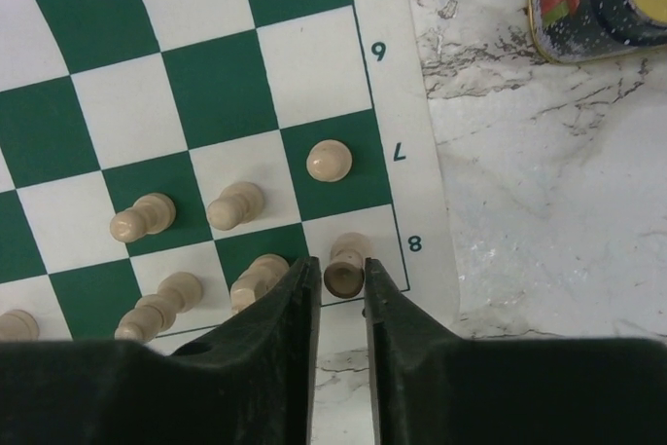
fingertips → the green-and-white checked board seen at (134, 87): 4.1 inches.
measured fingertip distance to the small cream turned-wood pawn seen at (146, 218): 2.9 inches.
